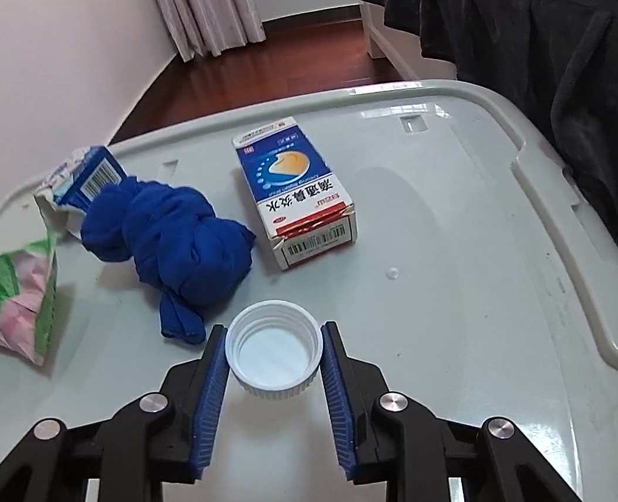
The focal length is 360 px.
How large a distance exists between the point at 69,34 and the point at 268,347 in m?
1.265

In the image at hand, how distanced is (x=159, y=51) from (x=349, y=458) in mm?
1895

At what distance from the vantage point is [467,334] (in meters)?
0.165

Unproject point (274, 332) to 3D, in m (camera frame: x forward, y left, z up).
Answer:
(0.126, 0.012, -0.029)

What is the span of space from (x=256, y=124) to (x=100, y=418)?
0.289m

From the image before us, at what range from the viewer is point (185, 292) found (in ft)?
0.601

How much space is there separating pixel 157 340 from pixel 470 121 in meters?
0.298

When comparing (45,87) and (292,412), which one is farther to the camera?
(45,87)

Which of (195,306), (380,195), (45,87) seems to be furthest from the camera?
(45,87)

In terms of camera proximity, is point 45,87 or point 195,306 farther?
point 45,87

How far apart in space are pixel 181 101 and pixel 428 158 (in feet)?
4.731

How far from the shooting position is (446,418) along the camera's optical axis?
0.462 feet

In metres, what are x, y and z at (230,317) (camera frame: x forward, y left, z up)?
(0.202, 0.045, -0.039)

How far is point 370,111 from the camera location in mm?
314

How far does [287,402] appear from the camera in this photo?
161mm

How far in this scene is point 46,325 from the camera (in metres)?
0.194

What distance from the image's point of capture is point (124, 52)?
46.00 inches

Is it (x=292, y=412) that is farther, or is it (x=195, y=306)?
(x=195, y=306)

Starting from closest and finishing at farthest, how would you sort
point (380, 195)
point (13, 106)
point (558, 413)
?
point (558, 413) → point (380, 195) → point (13, 106)

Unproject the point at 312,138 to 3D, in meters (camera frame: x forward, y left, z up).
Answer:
(0.300, -0.004, 0.097)

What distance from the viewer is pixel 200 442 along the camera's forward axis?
72 millimetres

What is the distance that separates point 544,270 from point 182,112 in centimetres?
142.9

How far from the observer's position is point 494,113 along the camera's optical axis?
0.906 feet
